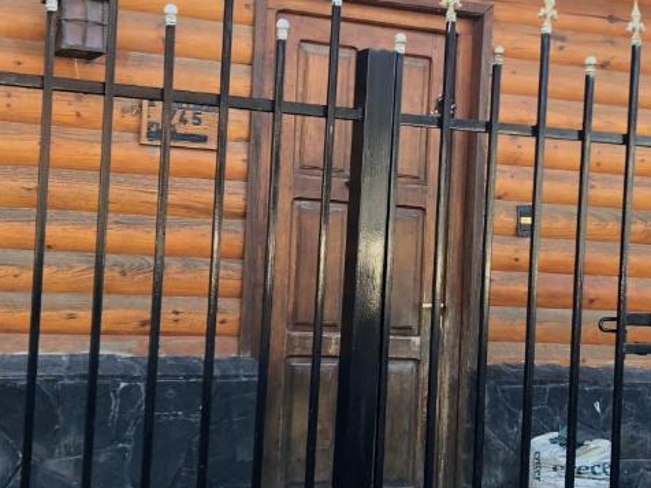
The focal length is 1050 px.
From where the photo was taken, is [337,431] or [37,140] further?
[37,140]

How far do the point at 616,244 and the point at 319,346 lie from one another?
3.53m

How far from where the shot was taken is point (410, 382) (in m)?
5.89

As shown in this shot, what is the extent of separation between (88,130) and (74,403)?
1.29m

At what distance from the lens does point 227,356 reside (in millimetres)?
5210

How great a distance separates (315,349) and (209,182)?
2240 millimetres

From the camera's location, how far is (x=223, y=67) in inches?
119

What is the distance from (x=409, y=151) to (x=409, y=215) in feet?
1.17

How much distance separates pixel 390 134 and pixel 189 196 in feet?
7.02

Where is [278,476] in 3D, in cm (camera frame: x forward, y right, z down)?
(548, -25, 122)

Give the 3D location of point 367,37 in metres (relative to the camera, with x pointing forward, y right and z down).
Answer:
(5.75, 0.23, -1.13)

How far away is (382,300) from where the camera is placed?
3209mm

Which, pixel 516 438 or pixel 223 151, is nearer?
pixel 223 151

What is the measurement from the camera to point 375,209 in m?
3.21

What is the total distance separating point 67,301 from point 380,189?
231cm

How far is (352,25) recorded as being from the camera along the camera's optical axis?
570cm

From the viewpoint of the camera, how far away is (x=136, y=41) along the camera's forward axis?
16.8 feet

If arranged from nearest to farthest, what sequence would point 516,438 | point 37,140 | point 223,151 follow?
point 223,151, point 37,140, point 516,438

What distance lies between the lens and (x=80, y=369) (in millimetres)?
4889

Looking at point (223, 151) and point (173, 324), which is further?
point (173, 324)

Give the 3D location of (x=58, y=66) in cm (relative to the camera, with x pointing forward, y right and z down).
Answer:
(501, -127, -85)

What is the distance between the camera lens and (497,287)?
19.2 ft

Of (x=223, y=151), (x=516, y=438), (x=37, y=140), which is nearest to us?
(x=223, y=151)
